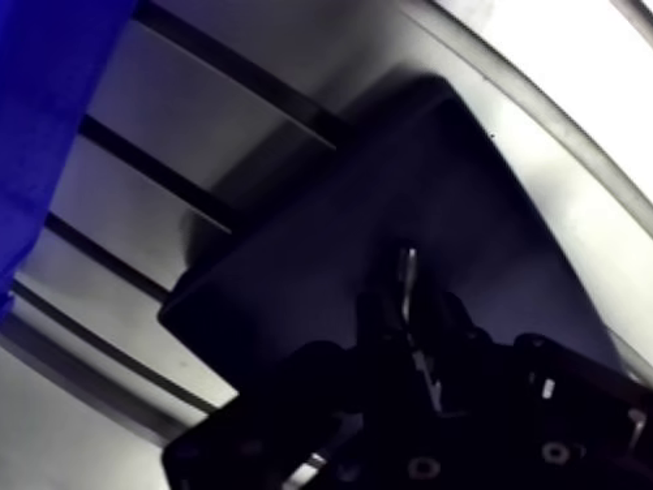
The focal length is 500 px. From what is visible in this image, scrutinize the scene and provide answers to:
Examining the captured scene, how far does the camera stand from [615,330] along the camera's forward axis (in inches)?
7.49

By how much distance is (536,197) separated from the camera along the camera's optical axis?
0.167m

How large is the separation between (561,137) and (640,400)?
97 millimetres

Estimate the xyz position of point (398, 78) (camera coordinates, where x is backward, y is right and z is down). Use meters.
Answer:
(-0.153, 0.023, -0.053)

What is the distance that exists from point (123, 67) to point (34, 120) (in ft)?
0.142

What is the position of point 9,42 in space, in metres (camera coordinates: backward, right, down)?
(-0.087, -0.069, -0.045)

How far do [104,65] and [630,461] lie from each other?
0.638 ft

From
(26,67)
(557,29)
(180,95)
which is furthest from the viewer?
(180,95)

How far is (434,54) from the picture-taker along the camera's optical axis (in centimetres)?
14.8

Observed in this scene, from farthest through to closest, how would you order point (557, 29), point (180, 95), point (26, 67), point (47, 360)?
point (47, 360) > point (180, 95) > point (557, 29) > point (26, 67)

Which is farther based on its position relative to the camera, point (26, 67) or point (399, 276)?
point (399, 276)

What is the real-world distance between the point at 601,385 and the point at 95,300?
0.201 metres

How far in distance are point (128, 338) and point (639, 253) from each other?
0.226m

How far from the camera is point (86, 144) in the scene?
0.569 ft

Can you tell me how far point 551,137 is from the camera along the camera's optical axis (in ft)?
0.513

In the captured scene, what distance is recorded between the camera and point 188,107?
164 millimetres

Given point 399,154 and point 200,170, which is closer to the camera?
point 399,154

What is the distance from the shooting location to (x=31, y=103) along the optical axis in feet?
0.386

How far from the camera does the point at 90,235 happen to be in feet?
0.632

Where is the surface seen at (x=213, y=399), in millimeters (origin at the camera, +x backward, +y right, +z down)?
(-232, -55, 75)

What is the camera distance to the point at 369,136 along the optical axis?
0.490 feet

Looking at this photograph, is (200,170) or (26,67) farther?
(200,170)

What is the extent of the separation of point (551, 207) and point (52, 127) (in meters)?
0.176
